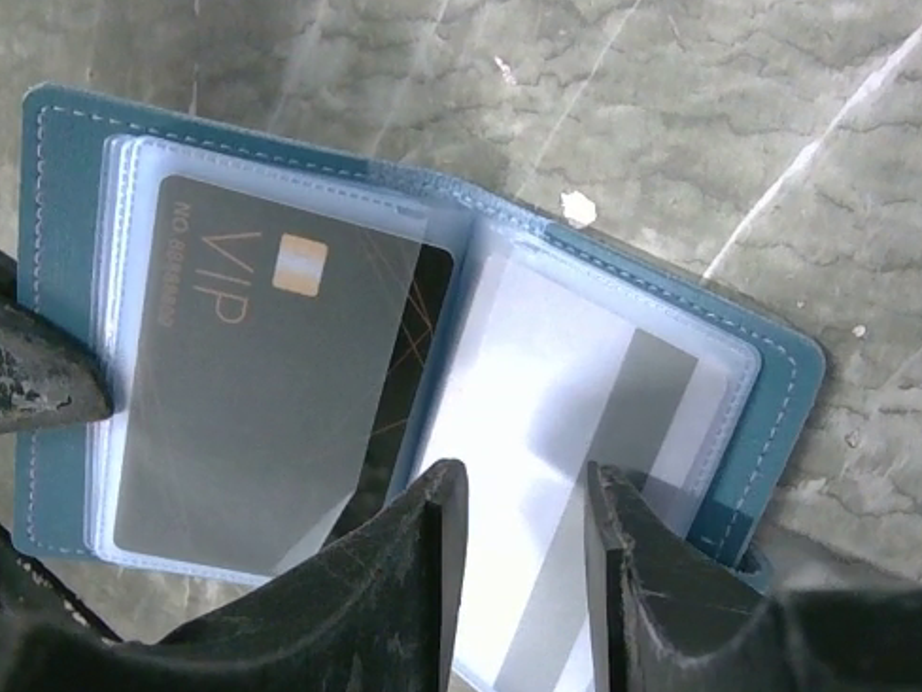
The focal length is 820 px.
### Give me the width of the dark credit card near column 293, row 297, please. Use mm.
Roughly 54 mm.

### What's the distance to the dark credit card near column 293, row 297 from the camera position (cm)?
Maybe 15.7 cm.

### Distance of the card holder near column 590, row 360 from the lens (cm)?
Somewhere near 15.3 cm.

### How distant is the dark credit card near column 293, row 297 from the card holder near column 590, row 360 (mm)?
~58 mm

